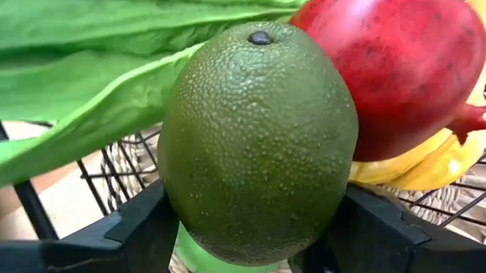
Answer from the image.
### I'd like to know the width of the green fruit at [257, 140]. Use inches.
Looks like 2in.

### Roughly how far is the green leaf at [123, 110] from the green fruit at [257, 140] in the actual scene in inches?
They're about 2in apart.

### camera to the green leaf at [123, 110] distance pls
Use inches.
It's 4in away.

